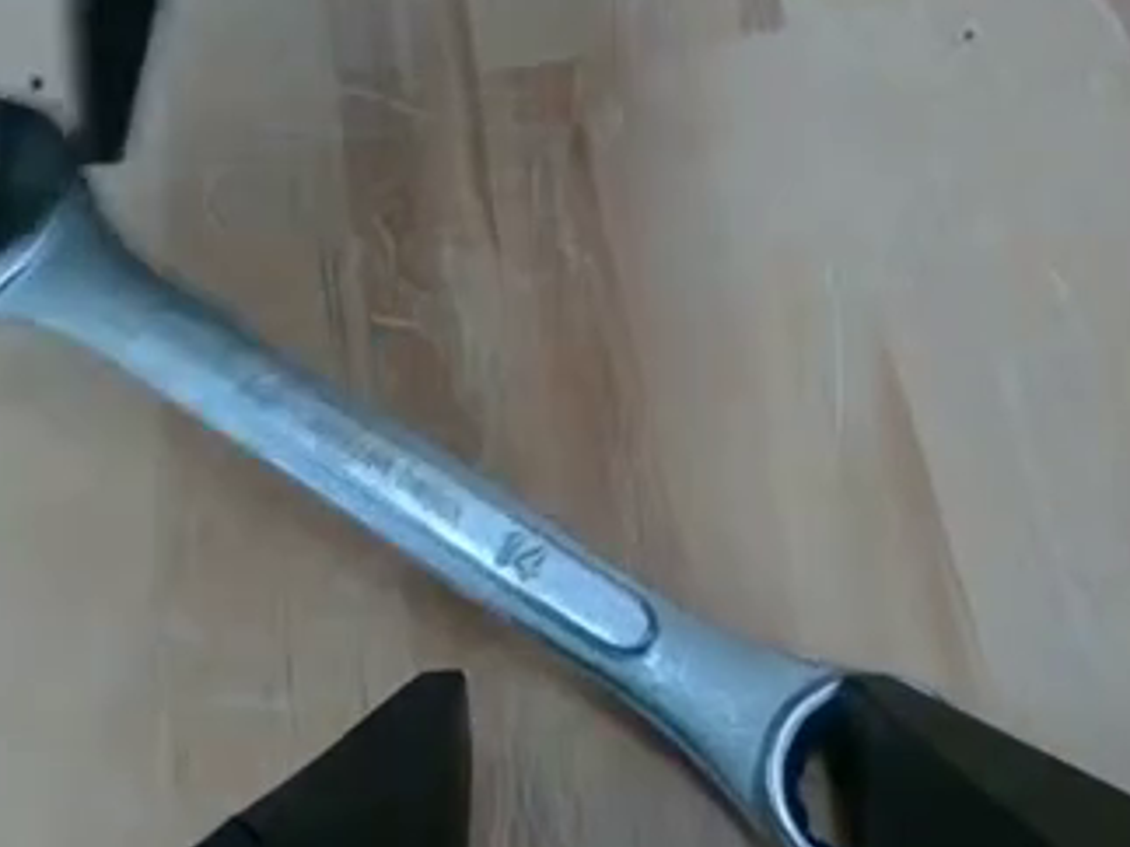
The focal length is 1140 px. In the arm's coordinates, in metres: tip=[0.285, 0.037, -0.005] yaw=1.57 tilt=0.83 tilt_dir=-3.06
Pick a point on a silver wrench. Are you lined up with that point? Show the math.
Silver wrench: pixel (414, 495)
Spot straight below the gripper: (664, 728)
Error right in the image ≈ -0.024 m
Error up in the image ≈ 0.024 m
Image right, in the arm's axes = (cos(yaw), sin(yaw)) = (cos(1.57), sin(1.57)) = (0.001, 1.000)
Image up, in the arm's axes = (-sin(yaw), cos(yaw)) = (-1.000, 0.001)
Move = error right × image right + error up × image up = -0.024 × (0.001, 1.000) + 0.024 × (-1.000, 0.001) = (-0.024, -0.024) m
Target = tip + move = (0.285, 0.037) + (-0.024, -0.024) = (0.261, 0.013) m
Length of the move = √((-0.024)² + (-0.024)²) = 0.034 m
Lined up (within 0.02 m)? 0.034 ≥ 0.02, so no
